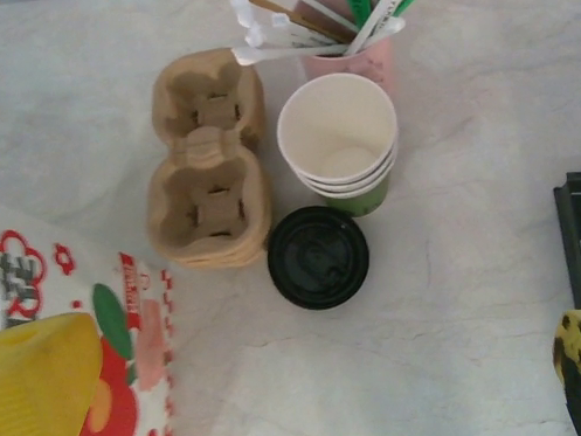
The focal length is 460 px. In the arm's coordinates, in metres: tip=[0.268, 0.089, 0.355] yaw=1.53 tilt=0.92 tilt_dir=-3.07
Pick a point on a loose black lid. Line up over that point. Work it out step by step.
Loose black lid: pixel (319, 254)
Going straight down, the gripper lands at: (383, 374)
Gap right in the image ≈ -0.050 m
Gap up in the image ≈ 0.101 m
Image right, in the arm's axes = (cos(yaw), sin(yaw)) = (cos(1.53), sin(1.53)) = (0.041, 0.999)
Image up, in the arm's axes = (-sin(yaw), cos(yaw)) = (-0.999, 0.041)
Move = gap right × image right + gap up × image up = -0.050 × (0.041, 0.999) + 0.101 × (-0.999, 0.041) = (-0.103, -0.046) m
New position = tip + move = (0.268, 0.089) + (-0.103, -0.046) = (0.165, 0.043) m
Distance to move = √((-0.103)² + (-0.046)²) = 0.113 m
Lined up already (within 0.02 m)? 0.113 ≥ 0.02, so no
